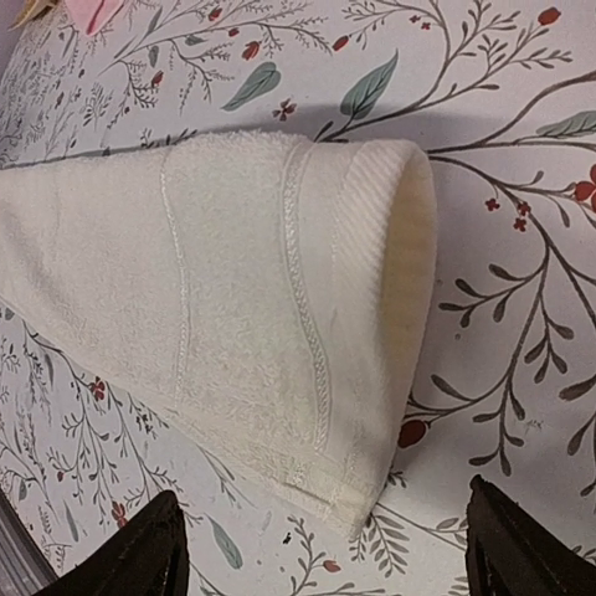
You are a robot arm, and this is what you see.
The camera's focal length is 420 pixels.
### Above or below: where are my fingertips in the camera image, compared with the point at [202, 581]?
Above.

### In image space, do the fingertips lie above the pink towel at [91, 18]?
No.

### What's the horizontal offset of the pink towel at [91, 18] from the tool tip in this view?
0.218 m to the left.

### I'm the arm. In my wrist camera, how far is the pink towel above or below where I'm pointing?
0.197 m up.

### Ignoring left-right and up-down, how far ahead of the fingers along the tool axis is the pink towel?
0.322 m.

